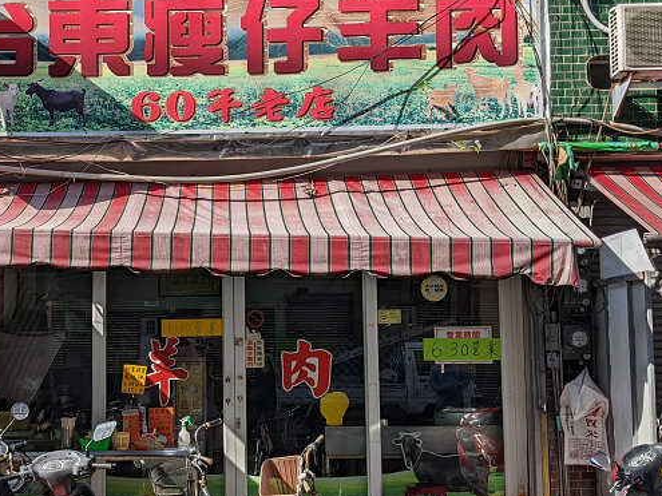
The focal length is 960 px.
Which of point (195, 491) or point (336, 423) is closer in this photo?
point (195, 491)

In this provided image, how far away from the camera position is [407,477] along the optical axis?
8.81 metres

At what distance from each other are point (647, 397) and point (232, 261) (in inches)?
131

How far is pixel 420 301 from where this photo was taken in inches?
352

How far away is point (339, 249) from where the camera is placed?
7.31m

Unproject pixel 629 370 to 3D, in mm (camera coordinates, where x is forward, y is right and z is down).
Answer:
(7865, 2337, 977)

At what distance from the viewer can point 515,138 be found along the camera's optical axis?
8724 mm

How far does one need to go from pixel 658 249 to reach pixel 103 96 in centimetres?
515

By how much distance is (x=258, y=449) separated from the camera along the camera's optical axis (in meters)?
8.78

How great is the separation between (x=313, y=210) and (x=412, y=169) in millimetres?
1259

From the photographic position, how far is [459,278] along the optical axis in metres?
8.99

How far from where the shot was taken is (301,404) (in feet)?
29.0

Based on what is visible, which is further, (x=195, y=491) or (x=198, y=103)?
(x=198, y=103)

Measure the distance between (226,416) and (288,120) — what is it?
9.01ft

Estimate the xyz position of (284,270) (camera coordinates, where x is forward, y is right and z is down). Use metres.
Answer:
(7.46, -0.37, 0.18)

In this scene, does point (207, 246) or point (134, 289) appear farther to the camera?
point (134, 289)

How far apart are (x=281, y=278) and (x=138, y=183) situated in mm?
1590

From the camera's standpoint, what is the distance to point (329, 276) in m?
8.72

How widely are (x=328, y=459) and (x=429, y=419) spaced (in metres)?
1.00

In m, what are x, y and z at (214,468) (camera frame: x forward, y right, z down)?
(8.78, -1.08, 2.05)

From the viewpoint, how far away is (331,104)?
28.6 feet
